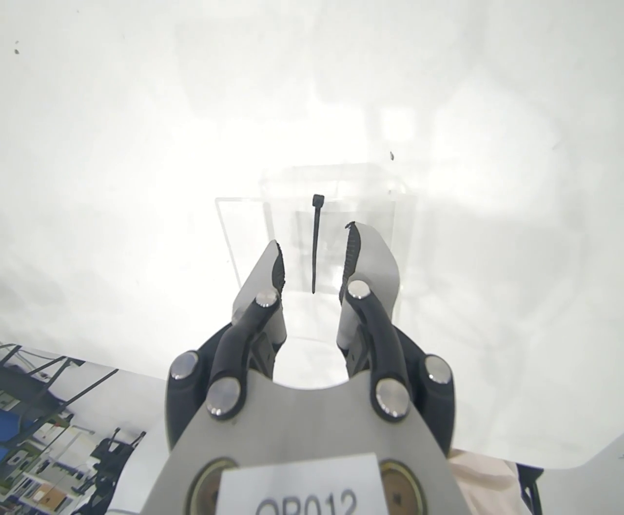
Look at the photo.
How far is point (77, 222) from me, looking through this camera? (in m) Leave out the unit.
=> 0.200
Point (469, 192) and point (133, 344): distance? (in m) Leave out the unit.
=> 0.400
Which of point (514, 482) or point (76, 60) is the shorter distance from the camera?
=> point (76, 60)
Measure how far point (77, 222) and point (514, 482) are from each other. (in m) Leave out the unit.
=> 1.054
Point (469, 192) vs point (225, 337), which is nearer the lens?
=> point (225, 337)
